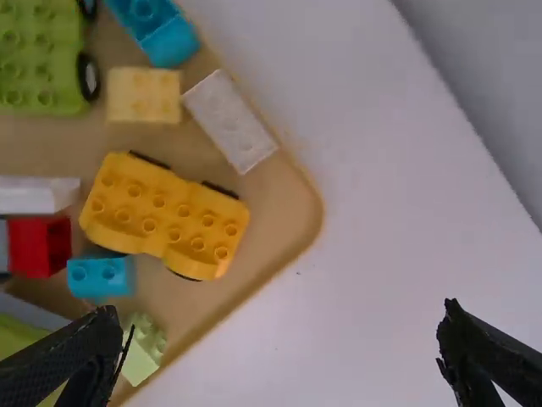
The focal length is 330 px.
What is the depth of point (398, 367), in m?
0.27
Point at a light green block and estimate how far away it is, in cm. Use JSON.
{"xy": [144, 348], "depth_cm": 20.8}
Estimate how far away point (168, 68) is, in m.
0.21
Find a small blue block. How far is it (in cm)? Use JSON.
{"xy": [102, 276], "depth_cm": 19.4}
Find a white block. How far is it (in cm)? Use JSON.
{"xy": [230, 121], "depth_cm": 22.2}
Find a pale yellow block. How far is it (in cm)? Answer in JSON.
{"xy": [144, 95], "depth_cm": 20.3}
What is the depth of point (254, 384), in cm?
25.2
